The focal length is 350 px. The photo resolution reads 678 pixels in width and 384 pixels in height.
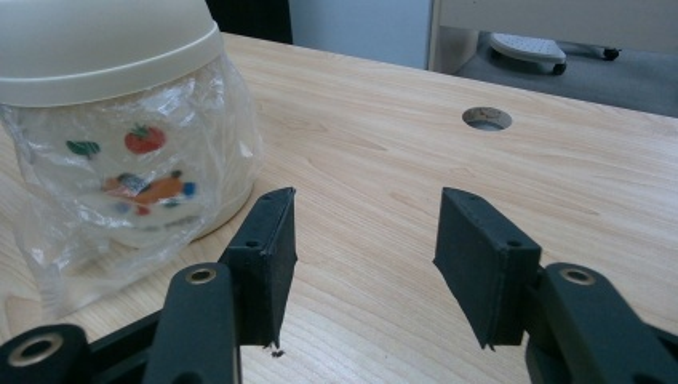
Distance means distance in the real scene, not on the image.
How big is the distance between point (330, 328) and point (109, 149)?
165mm

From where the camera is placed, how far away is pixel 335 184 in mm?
302

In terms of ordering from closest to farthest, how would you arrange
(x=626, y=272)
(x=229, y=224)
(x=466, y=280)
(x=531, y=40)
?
(x=466, y=280), (x=626, y=272), (x=229, y=224), (x=531, y=40)

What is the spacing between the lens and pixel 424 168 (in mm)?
309

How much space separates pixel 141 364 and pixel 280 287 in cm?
3.1

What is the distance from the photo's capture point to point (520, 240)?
0.073 meters

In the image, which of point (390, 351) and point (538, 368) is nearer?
point (538, 368)

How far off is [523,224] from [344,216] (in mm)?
131

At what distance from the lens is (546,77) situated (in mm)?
1686

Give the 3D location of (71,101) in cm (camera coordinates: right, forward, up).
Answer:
(-13.9, 17.9, 4.7)

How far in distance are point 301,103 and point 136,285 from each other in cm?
26.8

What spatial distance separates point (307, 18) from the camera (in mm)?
1810

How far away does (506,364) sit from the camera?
0.594ft

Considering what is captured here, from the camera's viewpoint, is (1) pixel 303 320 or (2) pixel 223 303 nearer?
(2) pixel 223 303

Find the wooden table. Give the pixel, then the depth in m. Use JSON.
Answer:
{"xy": [384, 160], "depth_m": 0.323}

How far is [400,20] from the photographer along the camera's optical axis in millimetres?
1507

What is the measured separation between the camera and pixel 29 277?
0.828ft

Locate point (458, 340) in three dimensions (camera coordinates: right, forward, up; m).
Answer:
(0.067, 0.192, -0.083)
